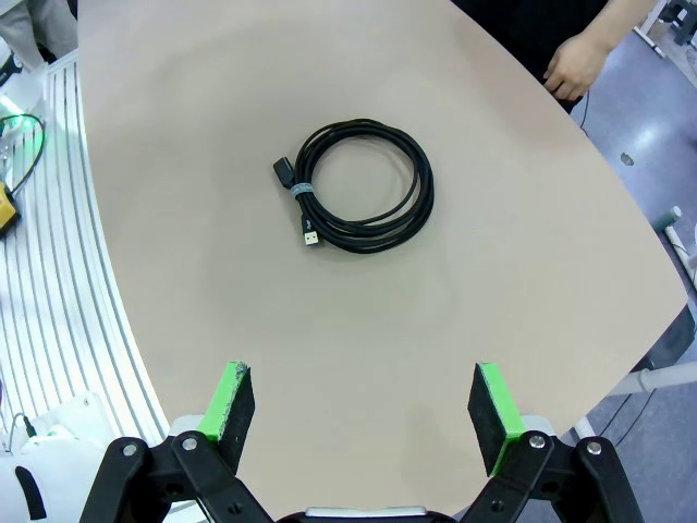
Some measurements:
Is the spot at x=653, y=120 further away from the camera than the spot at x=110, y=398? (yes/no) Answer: Yes.
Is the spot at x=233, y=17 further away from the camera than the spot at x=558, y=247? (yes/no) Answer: Yes.
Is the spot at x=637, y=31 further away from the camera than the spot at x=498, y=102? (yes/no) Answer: Yes.
